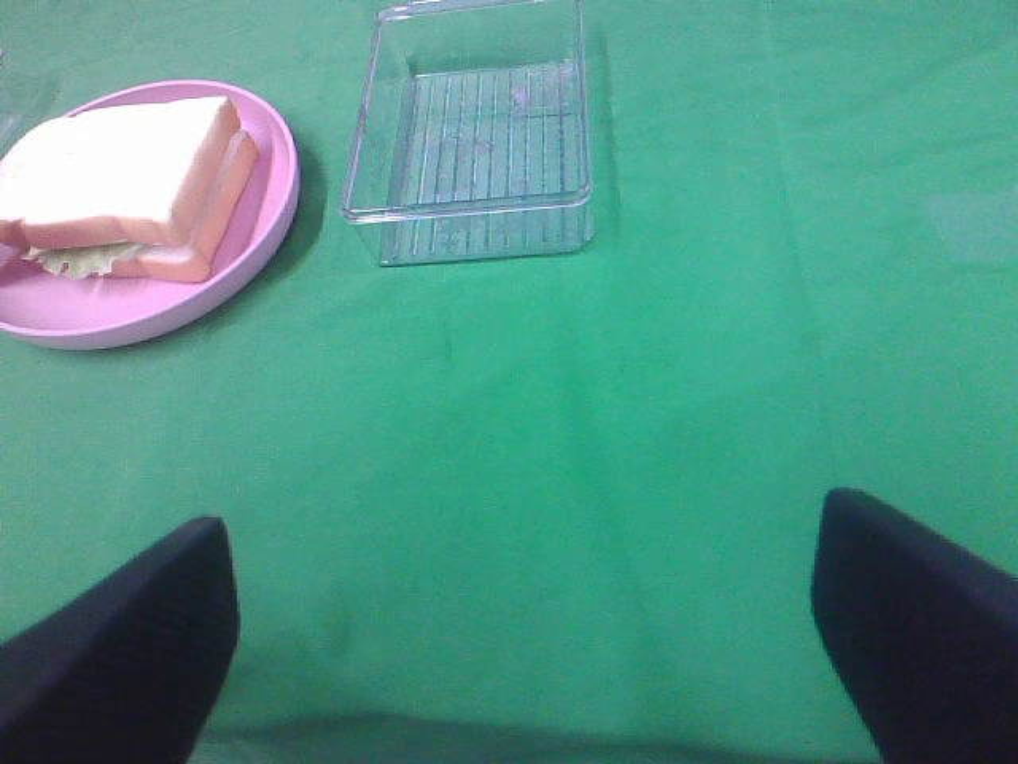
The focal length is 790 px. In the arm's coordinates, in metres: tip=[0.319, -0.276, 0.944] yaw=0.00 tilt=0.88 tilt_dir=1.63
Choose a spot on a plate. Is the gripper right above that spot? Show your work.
Plate: at (54, 311)
Spot straight below the gripper: (535, 708)
Gap right in the picture ≈ -0.264 m
Gap up in the picture ≈ 0.210 m
Picture right, in the arm's axes = (cos(yaw), sin(yaw)) = (cos(0.00), sin(0.00)) = (1.000, 0.000)
Picture up, in the arm's axes = (-sin(yaw), cos(yaw)) = (0.000, 1.000)
Move = gap right * picture right + gap up * picture up = -0.264 * (1.000, 0.000) + 0.210 * (0.000, 1.000) = (-0.264, 0.210) m
New position = tip + move = (0.319, -0.276) + (-0.264, 0.210) = (0.055, -0.066) m
Length of the move = sqrt((-0.264)^2 + 0.210^2) = 0.337 m
Lined up (within 0.02 m)? 0.337 >= 0.02, so no
